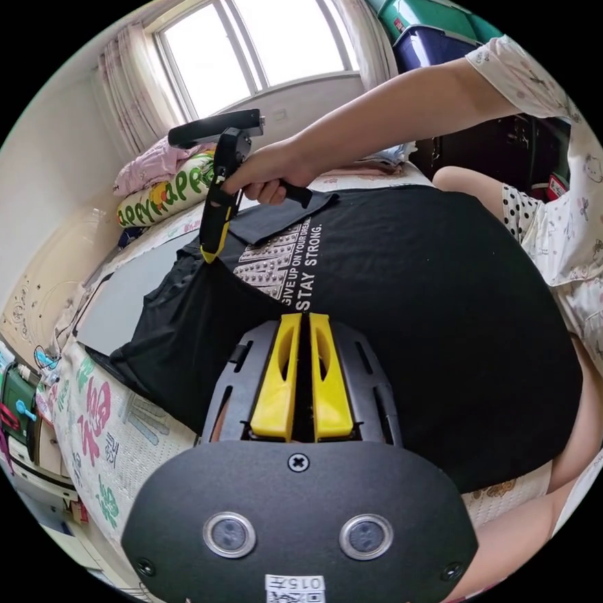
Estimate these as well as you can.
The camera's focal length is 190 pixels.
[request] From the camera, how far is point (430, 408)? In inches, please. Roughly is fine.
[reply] approx. 7 in
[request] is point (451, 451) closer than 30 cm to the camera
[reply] yes
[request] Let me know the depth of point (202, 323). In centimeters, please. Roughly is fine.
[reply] approx. 37 cm
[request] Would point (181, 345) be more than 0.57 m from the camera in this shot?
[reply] no
